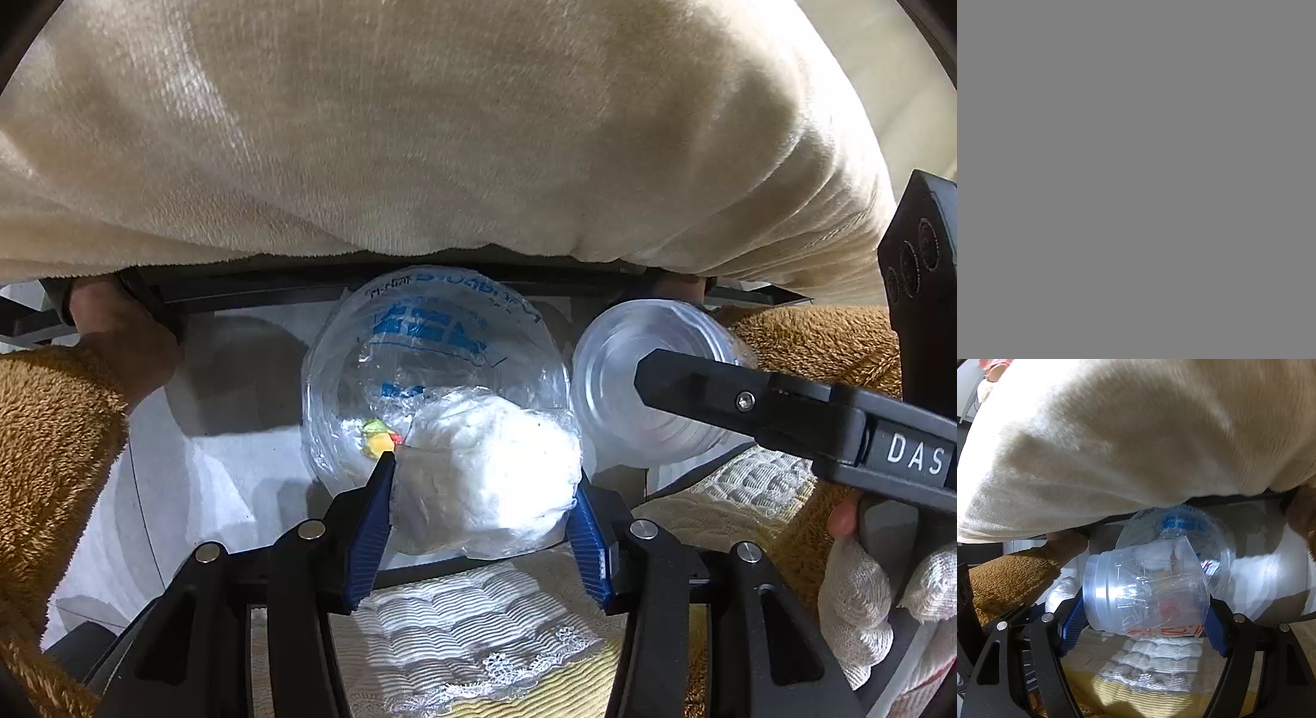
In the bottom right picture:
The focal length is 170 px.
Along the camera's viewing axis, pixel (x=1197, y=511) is 29 cm out.
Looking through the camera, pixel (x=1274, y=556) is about 34 cm away.
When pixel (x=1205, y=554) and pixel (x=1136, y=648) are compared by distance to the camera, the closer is pixel (x=1136, y=648).
